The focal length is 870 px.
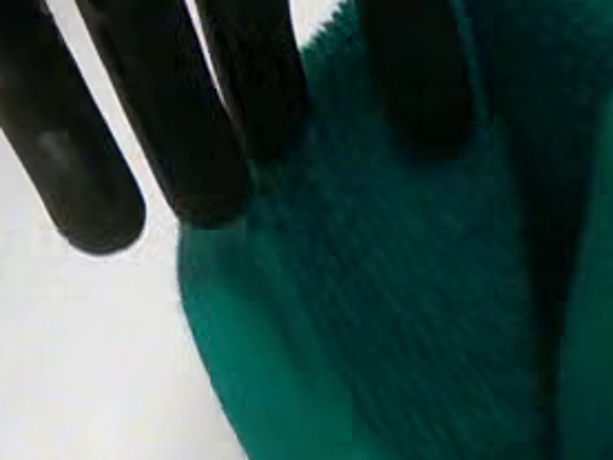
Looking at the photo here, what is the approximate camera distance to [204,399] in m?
0.24

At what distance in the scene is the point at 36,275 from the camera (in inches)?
14.37

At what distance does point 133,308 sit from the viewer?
29.3cm

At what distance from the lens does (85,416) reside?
0.915 feet

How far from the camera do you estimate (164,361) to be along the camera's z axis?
262 millimetres
